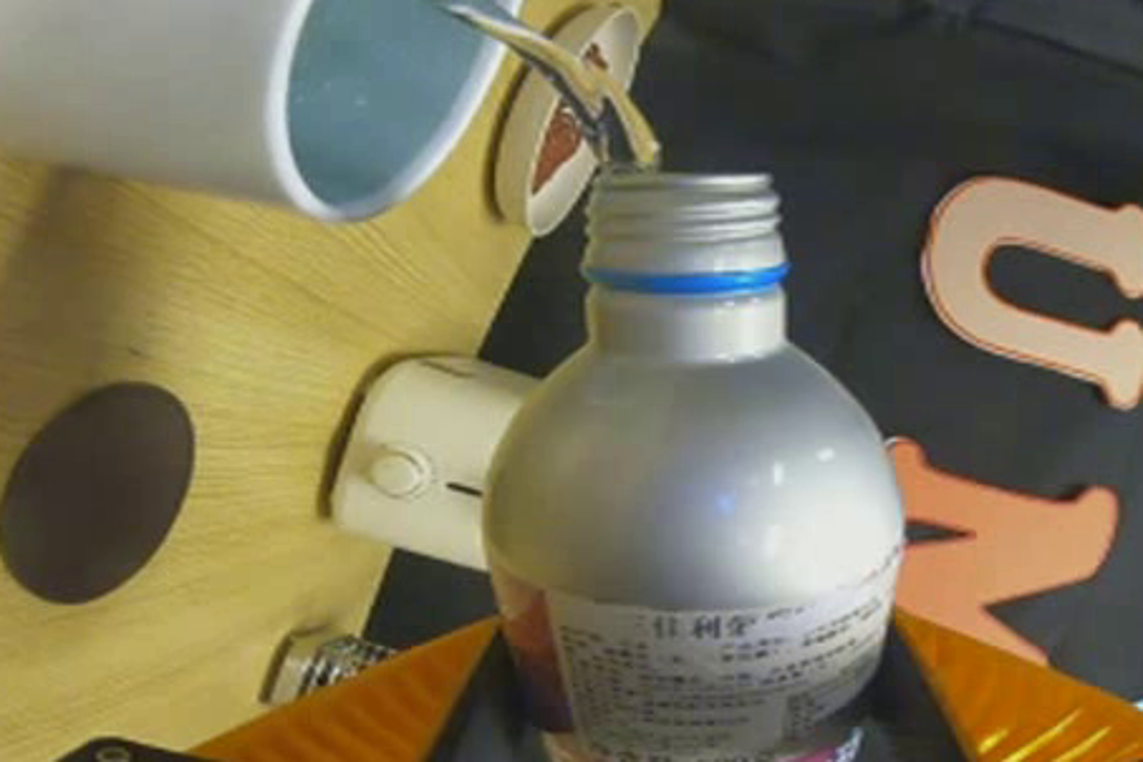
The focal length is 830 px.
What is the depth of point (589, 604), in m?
0.11
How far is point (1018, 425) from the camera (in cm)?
87.9
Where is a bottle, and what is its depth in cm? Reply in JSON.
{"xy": [692, 495], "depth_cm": 10.3}
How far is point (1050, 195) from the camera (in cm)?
91.6
